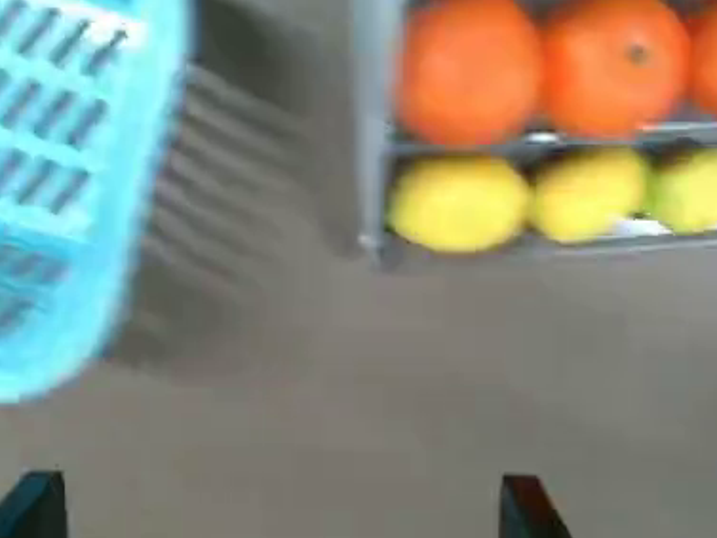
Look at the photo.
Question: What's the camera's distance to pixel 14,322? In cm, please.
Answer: 36.7

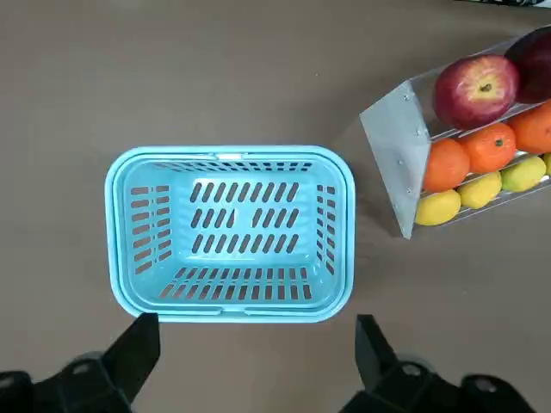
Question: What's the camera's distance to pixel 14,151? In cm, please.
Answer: 60.1

